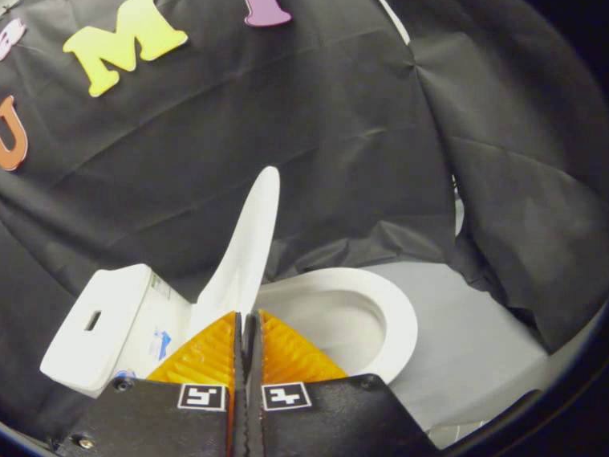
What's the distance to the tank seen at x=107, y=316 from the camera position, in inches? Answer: 14
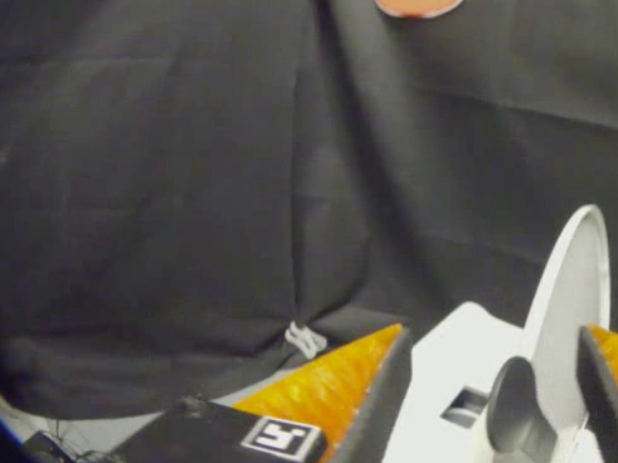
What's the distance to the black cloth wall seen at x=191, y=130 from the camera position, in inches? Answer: 39
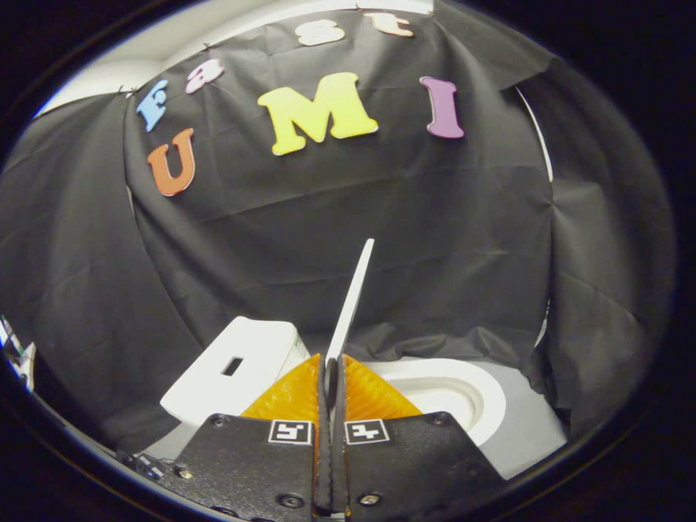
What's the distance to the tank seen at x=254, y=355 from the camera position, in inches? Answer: 17
